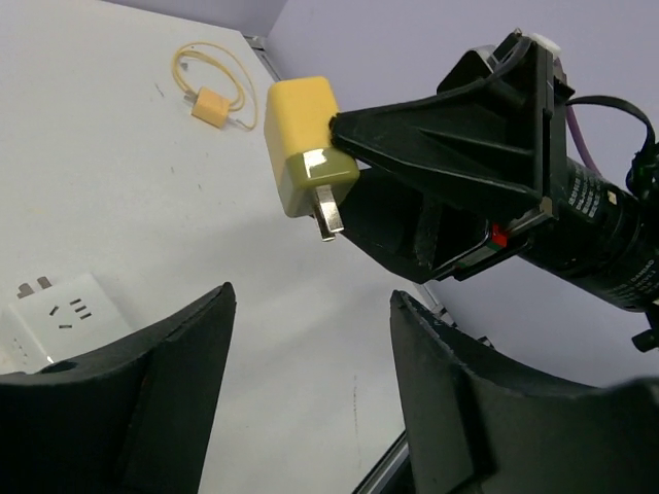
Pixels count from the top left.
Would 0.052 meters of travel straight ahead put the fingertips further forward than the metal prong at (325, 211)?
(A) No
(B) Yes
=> (B)
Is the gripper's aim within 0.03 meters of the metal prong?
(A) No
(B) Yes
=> (B)
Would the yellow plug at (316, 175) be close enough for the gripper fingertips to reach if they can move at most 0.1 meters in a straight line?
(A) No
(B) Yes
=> (B)
